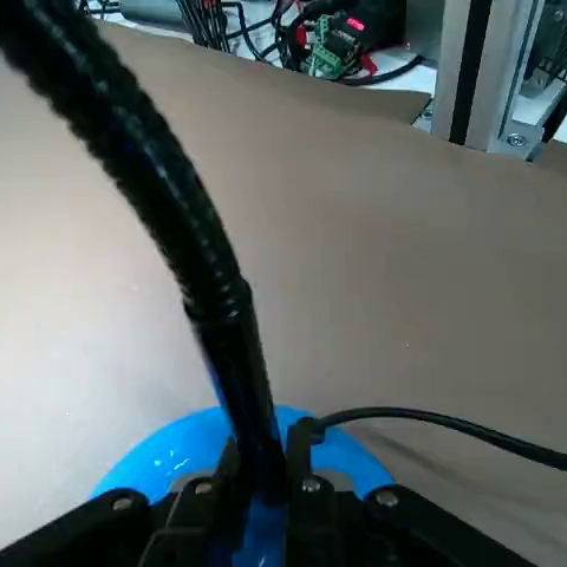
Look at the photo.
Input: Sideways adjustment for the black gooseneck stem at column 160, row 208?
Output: Left by 1.0 cm
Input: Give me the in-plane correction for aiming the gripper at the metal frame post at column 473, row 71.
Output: Right by 10.5 cm and up by 16.1 cm
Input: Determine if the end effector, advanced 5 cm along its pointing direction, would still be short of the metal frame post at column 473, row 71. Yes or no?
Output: Yes
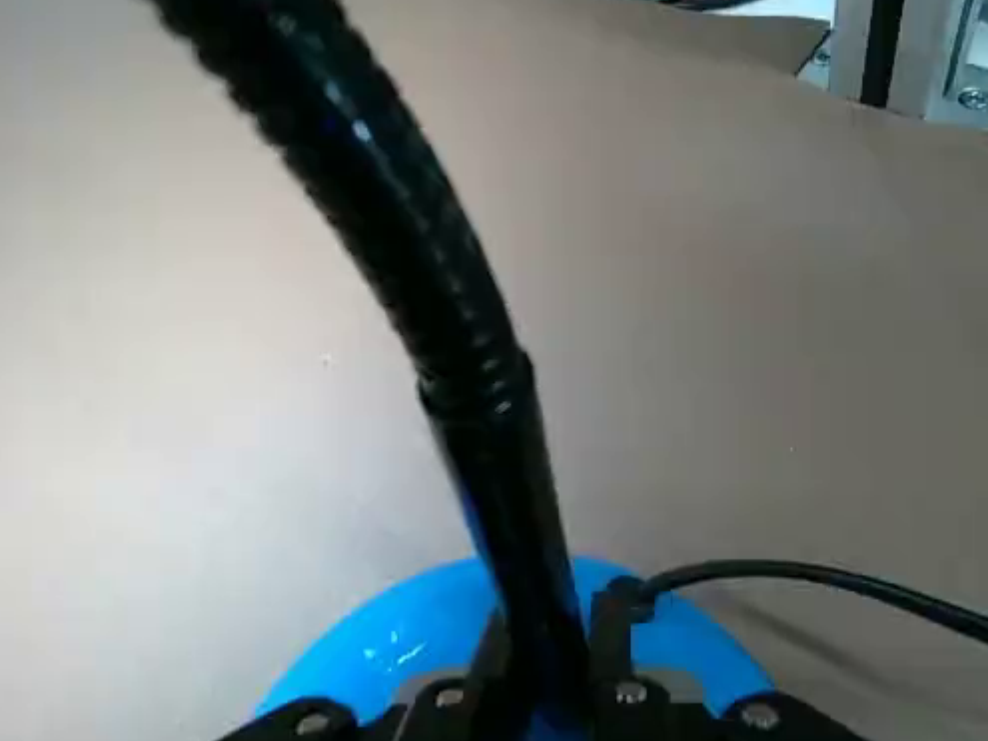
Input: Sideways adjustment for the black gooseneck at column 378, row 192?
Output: Left by 0.9 cm
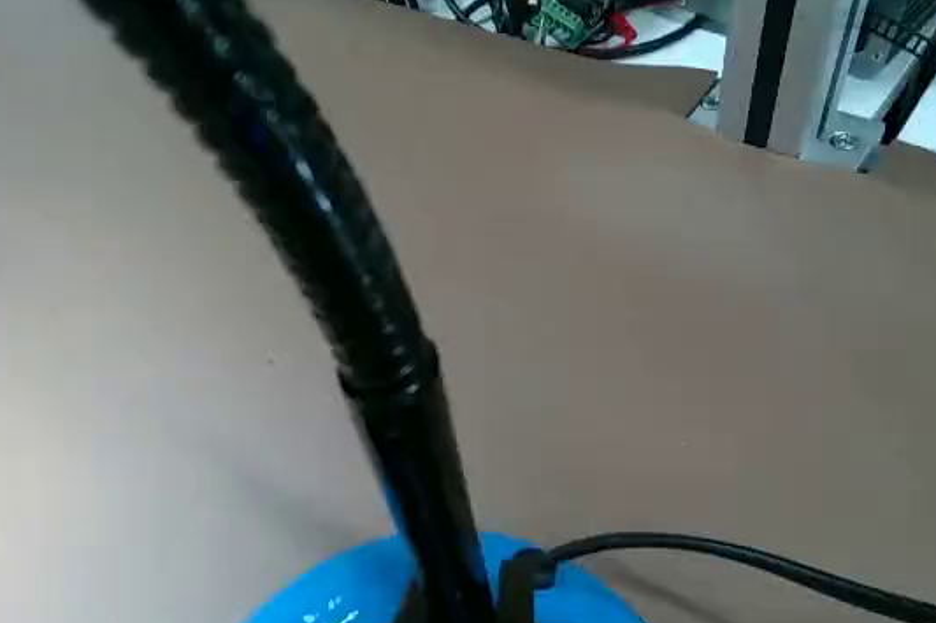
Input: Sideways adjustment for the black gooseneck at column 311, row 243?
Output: Left by 1.0 cm
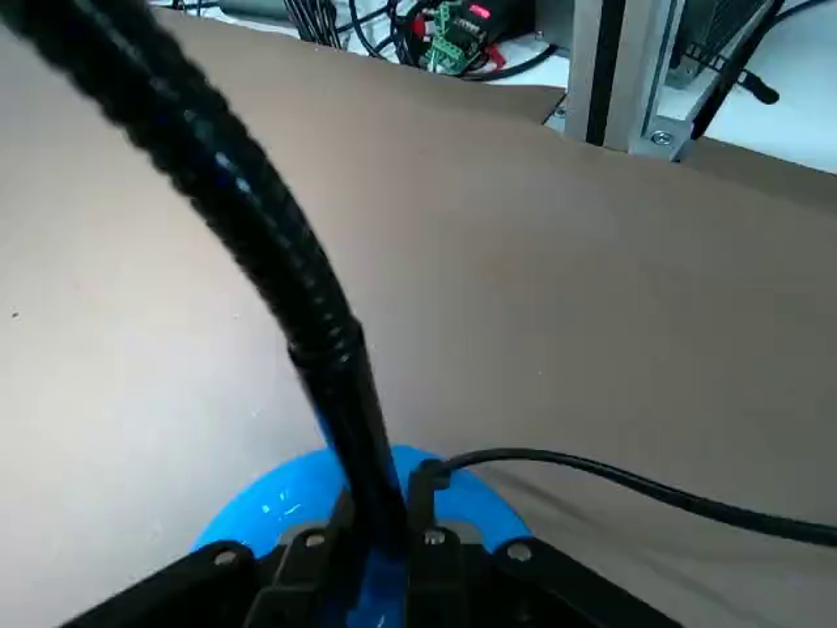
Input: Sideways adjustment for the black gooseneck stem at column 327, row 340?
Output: Left by 0.5 cm
